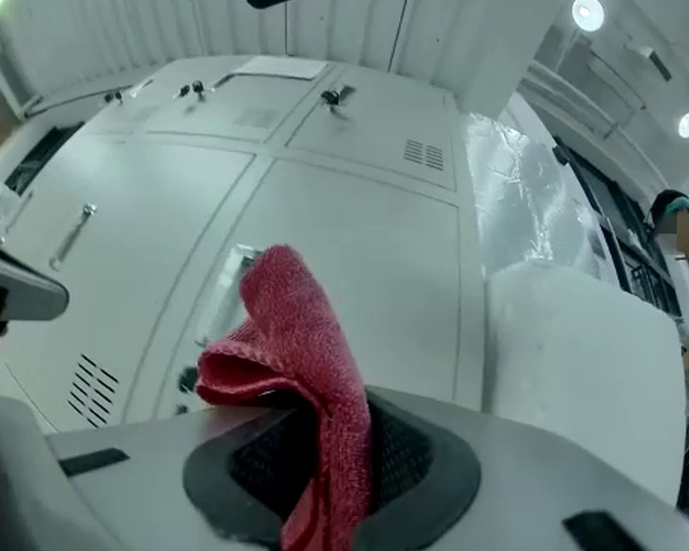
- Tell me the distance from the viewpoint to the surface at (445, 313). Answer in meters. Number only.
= 0.226
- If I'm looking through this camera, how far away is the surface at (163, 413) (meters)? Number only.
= 0.150
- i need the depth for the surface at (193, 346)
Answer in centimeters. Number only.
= 17.9
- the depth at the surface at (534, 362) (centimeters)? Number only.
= 17.2
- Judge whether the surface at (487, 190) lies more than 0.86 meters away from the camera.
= Nope
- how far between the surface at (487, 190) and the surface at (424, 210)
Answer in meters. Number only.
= 0.277
